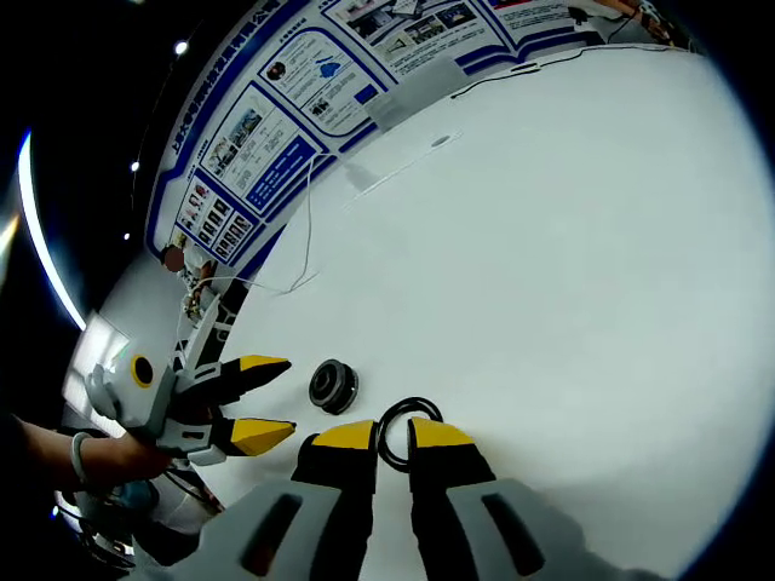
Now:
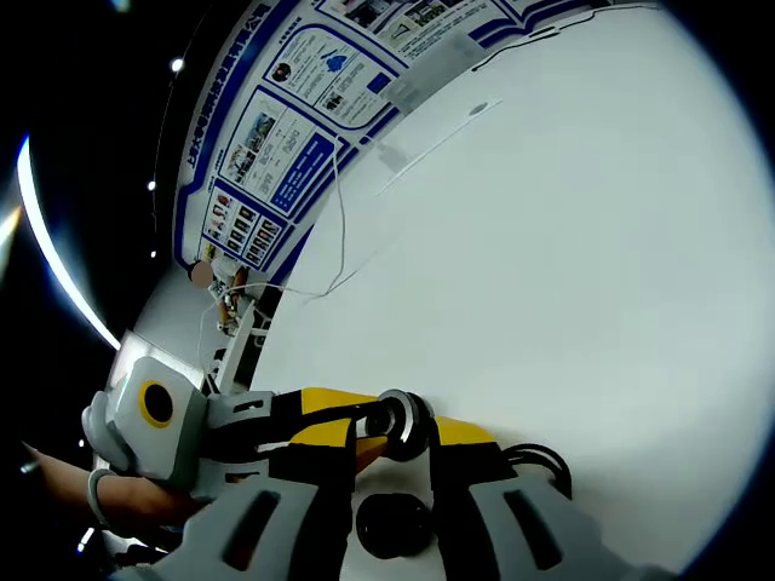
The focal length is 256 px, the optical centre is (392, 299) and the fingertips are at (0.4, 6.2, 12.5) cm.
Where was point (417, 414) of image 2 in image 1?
[344, 375]
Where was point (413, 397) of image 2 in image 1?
[344, 365]
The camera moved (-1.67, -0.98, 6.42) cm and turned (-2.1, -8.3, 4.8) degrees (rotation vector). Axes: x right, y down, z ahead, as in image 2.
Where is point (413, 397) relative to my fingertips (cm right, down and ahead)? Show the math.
Match in image 1: (344, 365)
Lens distortion: small
Corrected for the turn = (344, 365) rotated by (2.1, 8.3, -4.8) degrees = (387, 356)
Disparity in y = 356 - 397 = -41 px
Pixels from centre = 356 - 299 = 57 px
Depth = (focal length · move down - pixels from centre · move ahead) / disparity = (256 · (-0.98) - 57 · 6.42) / (-41) = (-250.88 - 365.94) / (-41) = -616.82 / (-41) = 15.0 cm
Right of the camera ≈ 1.3 cm
Down from the camera ≈ 6.1 cm
From the fingertips = (right, down, depth) - fingertips = (1.3, 6.1, 15.0) - (0.4, 6.2, 12.5) = (0.9, -0.1, 2.5) cm
Would the fingertips close on that exact spot? no
